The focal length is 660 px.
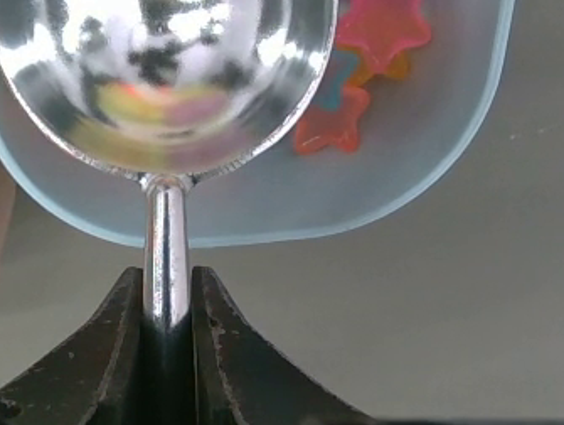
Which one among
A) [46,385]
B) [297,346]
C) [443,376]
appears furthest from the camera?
[443,376]

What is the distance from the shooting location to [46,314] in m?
0.205

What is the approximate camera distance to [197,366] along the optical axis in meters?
0.106

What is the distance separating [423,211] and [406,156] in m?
0.059

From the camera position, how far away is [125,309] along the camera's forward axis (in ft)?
0.375

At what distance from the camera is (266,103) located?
0.384ft

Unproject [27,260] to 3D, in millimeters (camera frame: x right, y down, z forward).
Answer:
(-77, 15, 192)

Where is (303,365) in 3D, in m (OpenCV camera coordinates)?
(0.007, 0.053, 0.236)

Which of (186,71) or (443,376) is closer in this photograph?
(186,71)

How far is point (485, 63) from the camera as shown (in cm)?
12.9

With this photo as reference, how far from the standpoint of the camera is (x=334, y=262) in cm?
21.1

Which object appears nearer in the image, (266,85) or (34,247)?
(266,85)

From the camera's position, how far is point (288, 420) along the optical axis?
74 mm

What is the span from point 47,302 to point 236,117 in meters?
0.118

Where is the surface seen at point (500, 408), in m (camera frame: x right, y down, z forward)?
(0.082, 0.074, 0.265)

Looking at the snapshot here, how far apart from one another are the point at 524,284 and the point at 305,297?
0.073 meters

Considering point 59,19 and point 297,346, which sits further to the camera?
point 297,346

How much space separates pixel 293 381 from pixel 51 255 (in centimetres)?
12.4

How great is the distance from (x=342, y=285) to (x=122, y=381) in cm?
13.8

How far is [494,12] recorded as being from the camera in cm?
12.5

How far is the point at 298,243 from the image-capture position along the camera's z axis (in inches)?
8.07

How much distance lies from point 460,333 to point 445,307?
0.014 meters

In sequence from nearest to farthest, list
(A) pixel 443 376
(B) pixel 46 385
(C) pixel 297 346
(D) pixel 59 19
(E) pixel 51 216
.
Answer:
(B) pixel 46 385, (D) pixel 59 19, (E) pixel 51 216, (C) pixel 297 346, (A) pixel 443 376
